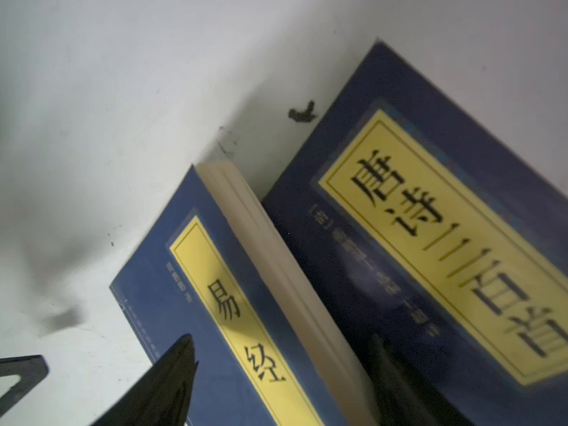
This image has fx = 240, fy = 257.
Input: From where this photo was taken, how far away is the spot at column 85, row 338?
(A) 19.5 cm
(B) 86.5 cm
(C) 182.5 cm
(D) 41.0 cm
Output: (A)
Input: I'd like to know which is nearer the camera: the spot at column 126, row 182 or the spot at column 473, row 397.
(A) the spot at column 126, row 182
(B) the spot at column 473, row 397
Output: (B)
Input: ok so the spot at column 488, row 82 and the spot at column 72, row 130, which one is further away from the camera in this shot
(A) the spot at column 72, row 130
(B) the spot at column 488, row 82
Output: (A)
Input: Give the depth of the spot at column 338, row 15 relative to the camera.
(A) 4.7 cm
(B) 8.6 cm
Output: (B)
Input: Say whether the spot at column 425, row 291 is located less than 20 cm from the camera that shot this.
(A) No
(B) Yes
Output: (B)
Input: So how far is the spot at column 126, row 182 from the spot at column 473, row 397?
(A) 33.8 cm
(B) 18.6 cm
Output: (B)
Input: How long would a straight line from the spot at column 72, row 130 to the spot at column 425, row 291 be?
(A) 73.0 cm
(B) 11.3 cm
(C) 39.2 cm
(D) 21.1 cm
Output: (D)
